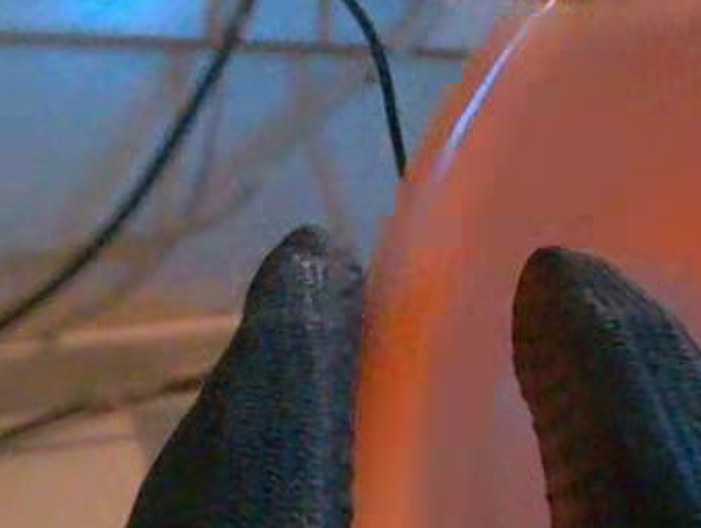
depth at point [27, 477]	40.2 cm
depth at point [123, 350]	48.0 cm
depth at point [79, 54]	42.2 cm
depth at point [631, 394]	7.1 cm
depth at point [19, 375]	45.3 cm
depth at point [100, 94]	43.2 cm
